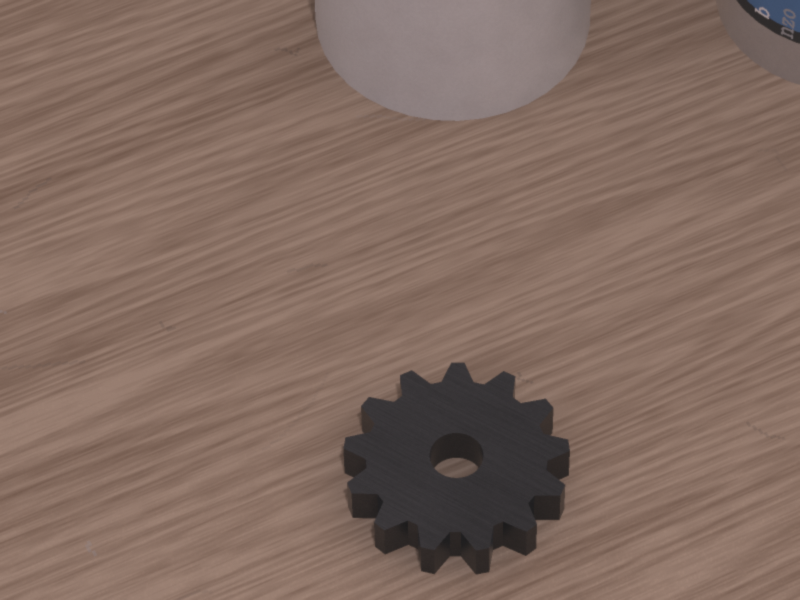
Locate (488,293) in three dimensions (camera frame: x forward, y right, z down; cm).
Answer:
(79.7, 2.1, -0.2)

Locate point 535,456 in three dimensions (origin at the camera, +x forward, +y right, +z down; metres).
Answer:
(0.758, 0.030, 0.035)

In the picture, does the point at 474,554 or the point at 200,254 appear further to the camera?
the point at 200,254

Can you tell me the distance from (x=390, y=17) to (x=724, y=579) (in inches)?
6.20

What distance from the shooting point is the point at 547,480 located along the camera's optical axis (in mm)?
754

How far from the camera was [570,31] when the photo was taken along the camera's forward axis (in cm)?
82.5

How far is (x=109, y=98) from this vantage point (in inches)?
32.85

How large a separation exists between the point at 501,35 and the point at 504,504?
121 mm

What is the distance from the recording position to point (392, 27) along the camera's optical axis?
2.643 feet

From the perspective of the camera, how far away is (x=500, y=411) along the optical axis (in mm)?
765

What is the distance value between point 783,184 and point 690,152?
0.02 meters

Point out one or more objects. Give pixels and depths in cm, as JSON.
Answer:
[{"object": "gear", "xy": [468, 502], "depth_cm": 75.1}]

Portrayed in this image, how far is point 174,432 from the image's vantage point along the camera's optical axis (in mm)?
775

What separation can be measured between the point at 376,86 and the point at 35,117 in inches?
3.30

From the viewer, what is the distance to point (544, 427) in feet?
2.52

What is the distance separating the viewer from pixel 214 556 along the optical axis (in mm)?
756

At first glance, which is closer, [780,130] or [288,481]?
[288,481]

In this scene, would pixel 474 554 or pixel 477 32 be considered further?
pixel 477 32
